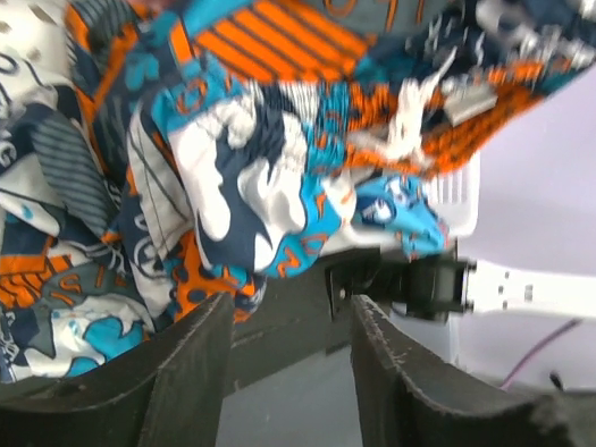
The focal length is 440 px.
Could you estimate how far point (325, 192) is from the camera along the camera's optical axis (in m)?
0.21

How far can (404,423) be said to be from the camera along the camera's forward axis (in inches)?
2.70

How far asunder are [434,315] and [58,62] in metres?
0.45

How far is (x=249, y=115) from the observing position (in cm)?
19.8

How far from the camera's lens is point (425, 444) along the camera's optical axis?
0.188 feet

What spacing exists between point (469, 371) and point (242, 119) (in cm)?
80.6

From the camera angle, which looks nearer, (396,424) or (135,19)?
(396,424)

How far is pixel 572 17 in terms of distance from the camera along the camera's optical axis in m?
0.20

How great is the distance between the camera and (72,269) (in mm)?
324

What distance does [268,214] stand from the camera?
0.649ft

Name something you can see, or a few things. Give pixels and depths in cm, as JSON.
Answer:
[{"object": "shorts", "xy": [241, 163], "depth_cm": 19.9}]

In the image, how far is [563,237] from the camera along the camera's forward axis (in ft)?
2.33

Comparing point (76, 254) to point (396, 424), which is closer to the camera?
point (396, 424)

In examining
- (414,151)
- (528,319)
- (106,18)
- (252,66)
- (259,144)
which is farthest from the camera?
(528,319)

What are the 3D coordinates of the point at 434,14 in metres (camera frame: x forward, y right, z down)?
(0.236, 0.073, -0.112)

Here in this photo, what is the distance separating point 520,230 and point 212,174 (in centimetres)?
70.7

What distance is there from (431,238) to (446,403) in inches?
17.47

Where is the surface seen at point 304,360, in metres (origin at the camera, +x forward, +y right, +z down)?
(0.524, 0.008, 0.163)
